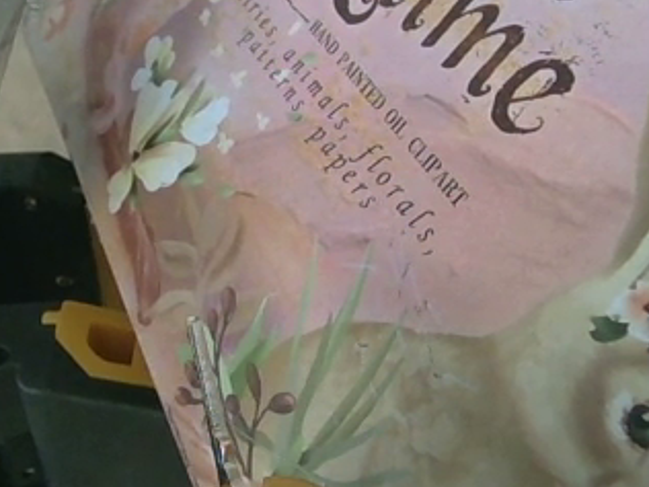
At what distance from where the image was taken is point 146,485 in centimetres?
14.7

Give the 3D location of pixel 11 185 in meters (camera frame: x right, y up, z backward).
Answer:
(-0.075, 0.014, -0.188)

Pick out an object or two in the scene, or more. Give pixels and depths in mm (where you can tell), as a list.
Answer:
- pink tin (520, 161): 121 mm
- key (212, 387)

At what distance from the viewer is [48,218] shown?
0.627ft

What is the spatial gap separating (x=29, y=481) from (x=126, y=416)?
43mm

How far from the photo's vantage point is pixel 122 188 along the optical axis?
6.11 inches

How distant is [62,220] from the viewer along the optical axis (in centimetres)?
19.2

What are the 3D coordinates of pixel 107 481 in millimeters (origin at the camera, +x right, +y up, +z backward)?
(-40, -44, -147)

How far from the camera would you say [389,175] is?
13.0 cm

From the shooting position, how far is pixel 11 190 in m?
0.19

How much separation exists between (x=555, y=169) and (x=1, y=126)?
34.0 centimetres

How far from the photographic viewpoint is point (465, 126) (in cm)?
12.7

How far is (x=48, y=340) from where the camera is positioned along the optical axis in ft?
0.49

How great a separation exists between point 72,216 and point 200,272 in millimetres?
69
